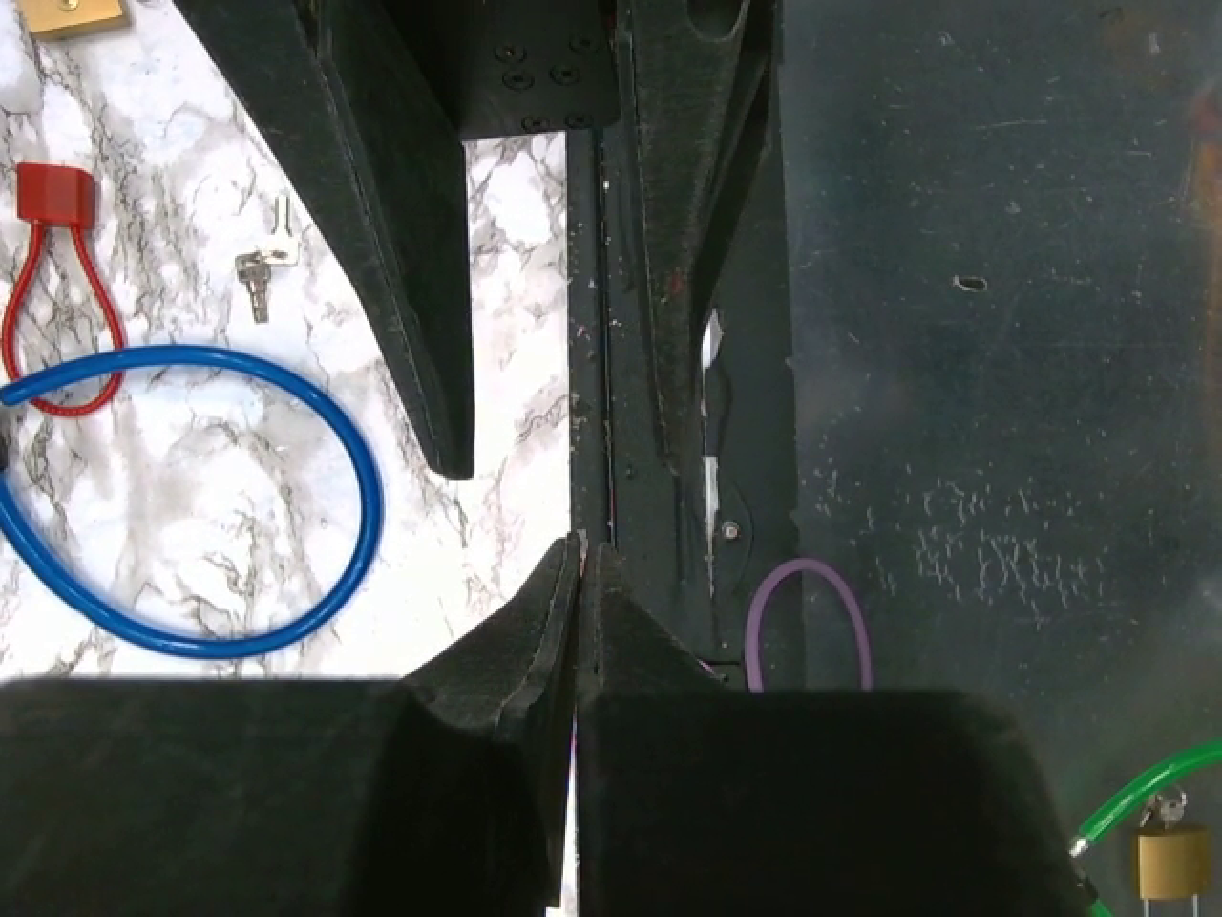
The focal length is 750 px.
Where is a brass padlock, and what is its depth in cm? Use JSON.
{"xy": [1169, 854], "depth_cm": 52.5}
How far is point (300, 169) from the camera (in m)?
0.119
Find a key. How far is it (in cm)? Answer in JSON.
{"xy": [252, 268], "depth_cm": 44.5}
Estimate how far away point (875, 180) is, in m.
0.512
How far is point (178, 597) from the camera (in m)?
0.437
